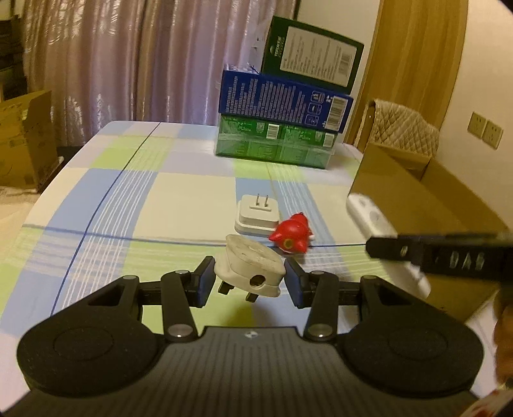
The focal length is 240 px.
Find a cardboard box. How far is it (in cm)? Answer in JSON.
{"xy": [417, 194], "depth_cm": 28.0}
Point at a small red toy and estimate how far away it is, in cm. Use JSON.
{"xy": [292, 233], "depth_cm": 29.7}
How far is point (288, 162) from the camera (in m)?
0.533
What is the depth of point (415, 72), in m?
0.619
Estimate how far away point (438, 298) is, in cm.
22.7
